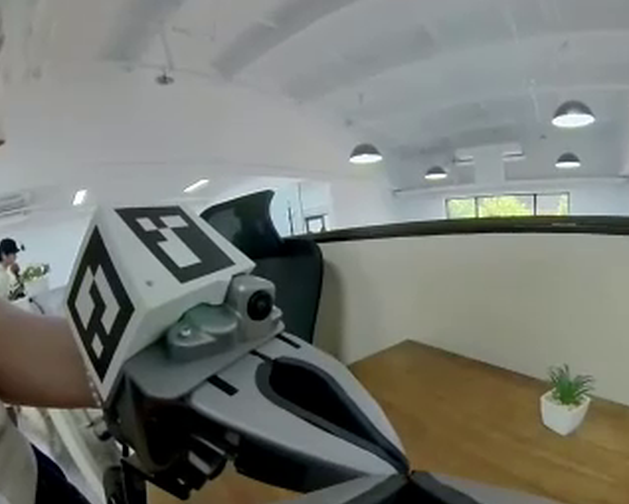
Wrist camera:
Guess how far point (143, 263) is from the lens.
[A] 0.129 m
[B] 0.066 m
Answer:
[A] 0.129 m
please estimate depth for point (236, 281)
[A] 0.167 m
[B] 0.056 m
[C] 0.097 m
Answer:
[A] 0.167 m
Depth estimate for point (529, 372), please.
[A] 0.964 m
[B] 0.461 m
[C] 2.016 m
Answer:
[B] 0.461 m
Does point (402, 457) lie beyond 0.07 m of the camera?
[A] No
[B] Yes
Answer:
[B] Yes
